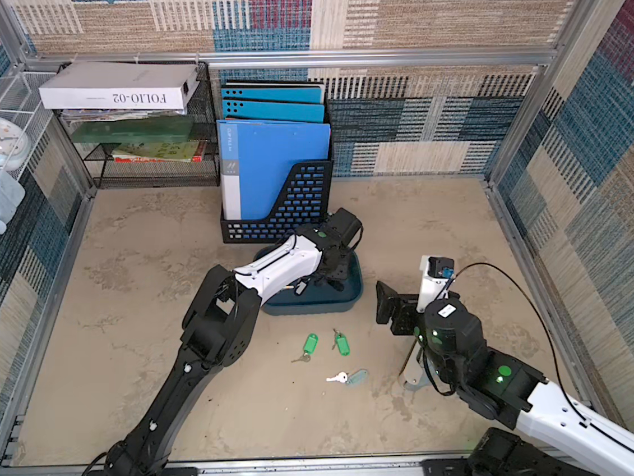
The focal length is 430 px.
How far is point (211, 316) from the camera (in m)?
0.64
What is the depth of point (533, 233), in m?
1.10
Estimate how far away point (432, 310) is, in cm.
59.1
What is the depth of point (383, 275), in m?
1.04
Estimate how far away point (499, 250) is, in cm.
109.0
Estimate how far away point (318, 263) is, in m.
0.75
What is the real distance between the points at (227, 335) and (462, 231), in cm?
77.7
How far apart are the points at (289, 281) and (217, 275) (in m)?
0.13
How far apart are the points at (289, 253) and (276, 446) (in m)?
0.38
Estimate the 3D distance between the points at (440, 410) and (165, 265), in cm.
69.2
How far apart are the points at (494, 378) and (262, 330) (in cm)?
50.4
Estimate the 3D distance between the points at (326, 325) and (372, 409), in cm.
19.5
